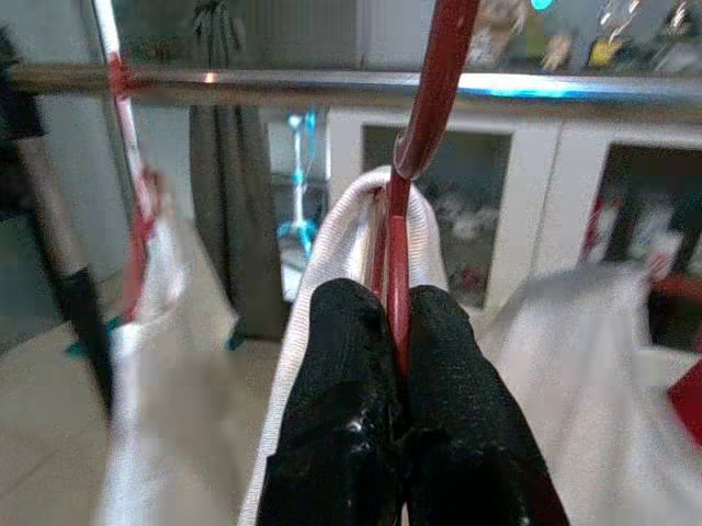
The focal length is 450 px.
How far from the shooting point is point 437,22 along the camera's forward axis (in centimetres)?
6.6

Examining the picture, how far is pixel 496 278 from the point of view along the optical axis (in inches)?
31.72

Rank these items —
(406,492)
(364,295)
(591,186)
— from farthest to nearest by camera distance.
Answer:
(591,186) → (364,295) → (406,492)

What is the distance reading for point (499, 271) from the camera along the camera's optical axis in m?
0.799

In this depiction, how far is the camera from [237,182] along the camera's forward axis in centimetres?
125.3

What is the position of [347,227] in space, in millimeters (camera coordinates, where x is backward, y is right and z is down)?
(-135, 0, -9)

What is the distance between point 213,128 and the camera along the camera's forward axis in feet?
3.968

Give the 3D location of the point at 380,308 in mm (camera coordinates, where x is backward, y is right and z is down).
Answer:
(-84, 6, 10)

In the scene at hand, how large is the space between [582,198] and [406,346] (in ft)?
2.394

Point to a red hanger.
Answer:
(422, 132)

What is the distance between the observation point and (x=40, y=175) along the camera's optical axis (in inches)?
13.97

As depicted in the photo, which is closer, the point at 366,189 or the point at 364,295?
the point at 364,295

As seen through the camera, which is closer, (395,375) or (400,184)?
(395,375)

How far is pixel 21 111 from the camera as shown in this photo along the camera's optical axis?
334 millimetres

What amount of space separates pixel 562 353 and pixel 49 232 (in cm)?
41.0

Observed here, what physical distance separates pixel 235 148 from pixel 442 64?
1.218 m

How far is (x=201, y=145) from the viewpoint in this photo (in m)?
1.225
